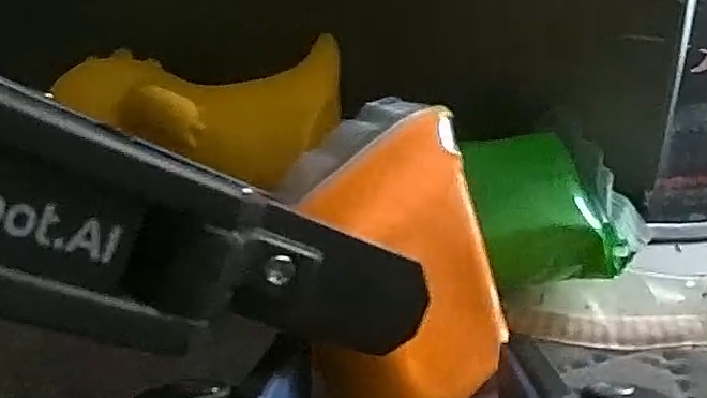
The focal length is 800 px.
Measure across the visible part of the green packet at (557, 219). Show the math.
True span ≈ 4.1 cm
Edges: (546, 132), (566, 278)
Span in pixels = √((566 − 546)² + (278 − 132)²) = 147 px
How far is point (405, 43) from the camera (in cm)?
22.9
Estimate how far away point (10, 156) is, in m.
0.06
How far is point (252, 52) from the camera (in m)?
0.25
